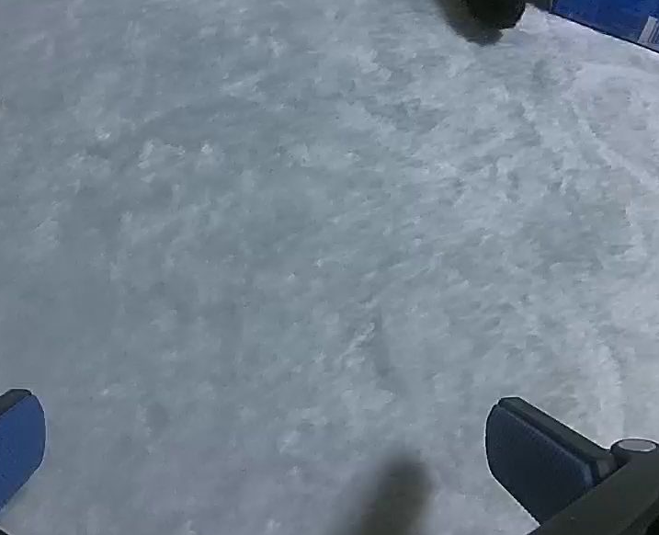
Between the counter at <274, 215> and the spot at pixel <608, 79>, the object deeper in the scene is the spot at pixel <608, 79>.
The distance separating the spot at pixel <432, 526> and the spot at pixel <286, 90> is roughly 0.172 metres.
The vector from the counter at <274, 215> to the spot at pixel <114, 160> has a length of 0.060 metres.
When the spot at pixel <286, 90> and the spot at pixel <443, 295> are compared by distance to the camera, the closer is the spot at pixel <443, 295>.
Along the camera's viewing axis, the spot at pixel <114, 160> is 0.228 metres out.
Of the spot at pixel <432, 526> and the spot at pixel <214, 59>, the one sitting further away is the spot at pixel <214, 59>.
The distance from the spot at pixel <252, 367> to the spot at pixel <443, 295> is 0.065 metres.
